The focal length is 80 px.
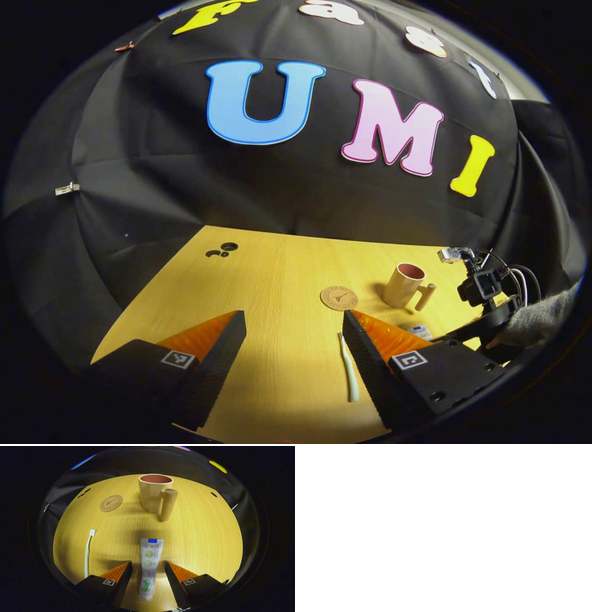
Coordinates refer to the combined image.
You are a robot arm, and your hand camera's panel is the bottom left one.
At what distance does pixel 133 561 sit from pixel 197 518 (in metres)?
0.217

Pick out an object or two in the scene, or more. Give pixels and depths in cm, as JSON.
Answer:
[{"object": "white toothpaste tube", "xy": [149, 567], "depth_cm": 12.0}, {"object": "round cork coaster", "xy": [111, 503], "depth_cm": 21.4}, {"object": "beige cup", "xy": [154, 493], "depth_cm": 12.8}, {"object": "wooden desktop", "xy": [202, 543], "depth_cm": 14.9}, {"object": "pale toothbrush", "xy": [87, 551], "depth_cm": 13.9}]

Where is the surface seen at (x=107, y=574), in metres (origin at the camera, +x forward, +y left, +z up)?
(0.083, 0.062, -0.076)

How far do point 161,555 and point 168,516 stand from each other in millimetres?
93

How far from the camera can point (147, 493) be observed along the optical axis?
0.440ft

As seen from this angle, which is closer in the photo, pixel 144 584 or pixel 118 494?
pixel 144 584

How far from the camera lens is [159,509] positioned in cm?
17.4

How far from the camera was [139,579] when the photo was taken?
122 millimetres

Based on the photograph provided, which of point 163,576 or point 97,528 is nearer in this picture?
point 163,576

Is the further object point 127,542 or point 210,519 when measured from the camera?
point 210,519

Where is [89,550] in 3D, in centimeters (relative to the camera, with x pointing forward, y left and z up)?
(14.4, 15.4, -5.9)

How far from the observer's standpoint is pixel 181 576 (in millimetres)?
80

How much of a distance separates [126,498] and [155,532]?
0.543ft

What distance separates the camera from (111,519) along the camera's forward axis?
18.6 cm

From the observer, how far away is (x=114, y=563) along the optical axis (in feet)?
0.446

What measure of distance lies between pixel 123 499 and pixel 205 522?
0.277m

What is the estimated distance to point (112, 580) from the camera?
6.5 cm

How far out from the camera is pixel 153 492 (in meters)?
0.127
